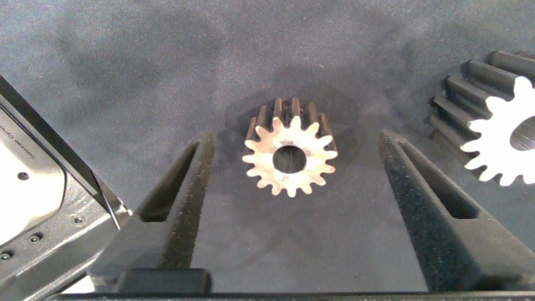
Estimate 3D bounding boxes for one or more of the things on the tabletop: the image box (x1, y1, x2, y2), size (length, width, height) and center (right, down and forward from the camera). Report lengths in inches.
metal gear: [242, 97, 338, 197]; [1.6, 1.5, 1.1]; [0.4, -0.2, 5.0] in

